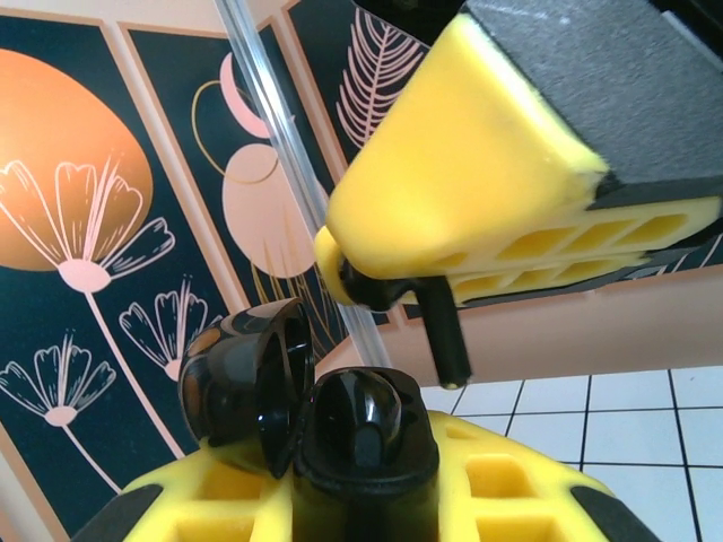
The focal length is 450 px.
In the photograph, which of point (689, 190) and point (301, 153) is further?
point (301, 153)

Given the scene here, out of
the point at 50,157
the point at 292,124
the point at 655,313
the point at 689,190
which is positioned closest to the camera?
the point at 689,190

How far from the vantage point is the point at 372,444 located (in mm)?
70

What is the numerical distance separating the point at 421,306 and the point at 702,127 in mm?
49

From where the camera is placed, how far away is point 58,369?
1.601ft

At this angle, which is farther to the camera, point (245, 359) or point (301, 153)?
point (301, 153)

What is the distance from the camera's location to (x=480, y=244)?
66 millimetres

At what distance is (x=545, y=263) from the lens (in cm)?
8.3

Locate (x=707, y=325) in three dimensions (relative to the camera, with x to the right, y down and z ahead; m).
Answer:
(0.500, 0.075, 0.634)

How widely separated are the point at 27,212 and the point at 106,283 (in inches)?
4.48

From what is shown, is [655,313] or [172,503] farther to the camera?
[655,313]

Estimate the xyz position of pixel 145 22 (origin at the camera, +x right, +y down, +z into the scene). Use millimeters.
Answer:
(-327, -384, 675)

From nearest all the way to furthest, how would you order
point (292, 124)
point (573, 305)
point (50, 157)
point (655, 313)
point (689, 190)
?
point (689, 190) → point (50, 157) → point (655, 313) → point (573, 305) → point (292, 124)

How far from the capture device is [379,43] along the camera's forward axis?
2.373 ft

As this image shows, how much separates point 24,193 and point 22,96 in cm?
12.0

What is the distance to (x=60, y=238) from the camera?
51.8 centimetres

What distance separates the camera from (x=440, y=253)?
0.215 ft

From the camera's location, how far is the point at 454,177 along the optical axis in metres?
0.065

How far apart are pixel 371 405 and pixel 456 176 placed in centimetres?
3.9

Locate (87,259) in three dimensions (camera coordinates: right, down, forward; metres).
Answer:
(-0.330, -0.017, 0.538)

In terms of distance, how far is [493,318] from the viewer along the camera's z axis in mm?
797

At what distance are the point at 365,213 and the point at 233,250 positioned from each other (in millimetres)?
686

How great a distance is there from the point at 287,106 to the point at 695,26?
838mm
